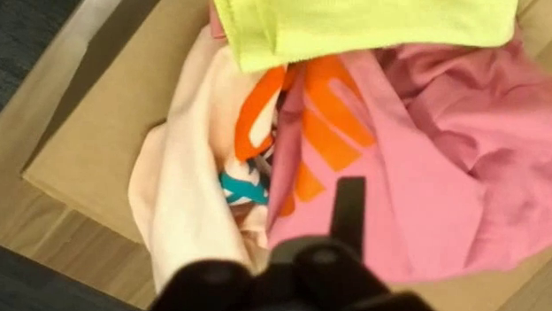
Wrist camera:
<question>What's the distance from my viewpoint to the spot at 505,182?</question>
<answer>About 15.1 inches</answer>
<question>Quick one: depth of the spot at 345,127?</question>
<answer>About 13.3 inches</answer>
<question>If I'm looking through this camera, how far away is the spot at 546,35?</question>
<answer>About 16.1 inches</answer>
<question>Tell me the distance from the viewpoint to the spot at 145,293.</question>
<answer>About 32.2 inches</answer>
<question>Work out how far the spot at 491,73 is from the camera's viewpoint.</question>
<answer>About 14.6 inches</answer>
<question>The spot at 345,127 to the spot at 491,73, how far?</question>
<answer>About 4.1 inches</answer>
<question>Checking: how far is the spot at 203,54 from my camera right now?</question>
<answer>About 14.0 inches</answer>
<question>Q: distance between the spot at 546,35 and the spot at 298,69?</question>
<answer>About 7.1 inches</answer>
